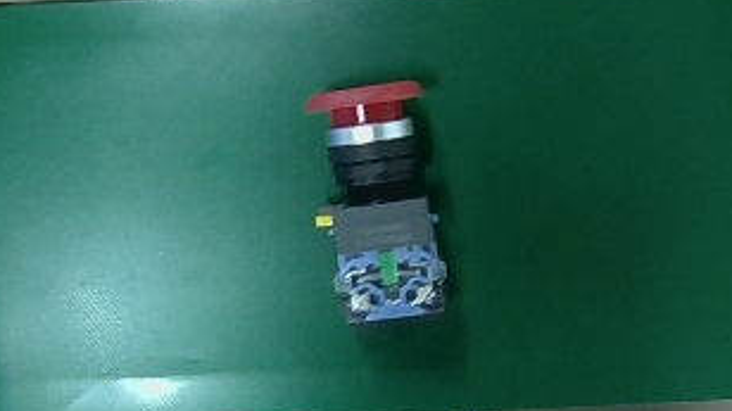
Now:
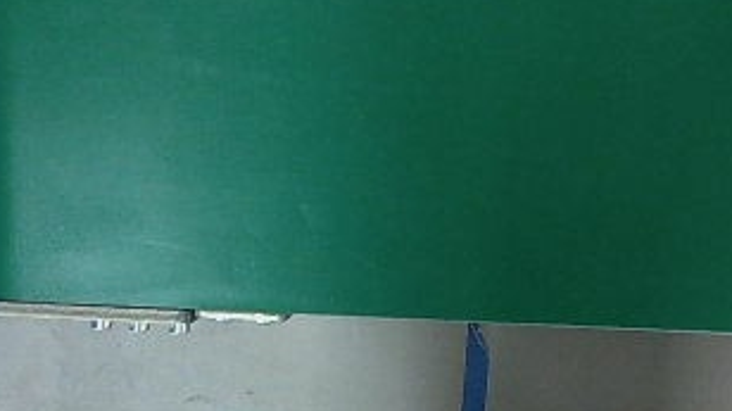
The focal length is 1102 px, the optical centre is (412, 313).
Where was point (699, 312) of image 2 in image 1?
[690, 384]
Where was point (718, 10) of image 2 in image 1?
[681, 82]
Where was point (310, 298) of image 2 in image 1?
[297, 405]
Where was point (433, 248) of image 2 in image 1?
[416, 345]
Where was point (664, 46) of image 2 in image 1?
[630, 122]
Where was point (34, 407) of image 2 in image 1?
out of view
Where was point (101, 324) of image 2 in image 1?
out of view
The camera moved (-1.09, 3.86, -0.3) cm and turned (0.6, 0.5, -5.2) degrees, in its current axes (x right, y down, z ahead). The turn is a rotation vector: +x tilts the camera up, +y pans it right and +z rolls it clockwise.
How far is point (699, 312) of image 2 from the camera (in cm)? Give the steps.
Same point in image 1: (690, 384)
Lens distortion: small
Without the rotation = (690, 384) rotated by (-0.6, -0.5, 5.2) degrees = (672, 420)
Parallax in y = 420 - 312 = 108 px
Pixels from centre = 420 - 313 = 107 px
Depth = (focal length × move down - pixels from centre × move ahead) / parallax = (1102 × 3.86 - 107 × (-0.3)) / 108 = (4253.72 - (-32.1)) / 108 = 4285.82 / 108 = 39.7 cm
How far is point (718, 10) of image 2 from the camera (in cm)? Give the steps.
Same point in image 1: (681, 82)
Lens distortion: small
Without the rotation = (681, 82) rotated by (-0.6, -0.5, 5.2) degrees = (690, 119)
Parallax in y = 119 - 10 = 109 px
Pixels from centre = 119 - 313 = -194 px
Depth = (focal length × move down - pixels from centre × move ahead) / parallax = (1102 × 3.86 - (-194) × (-0.3)) / 109 = (4253.72 - 58.2) / 109 = 4195.52 / 109 = 38.5 cm
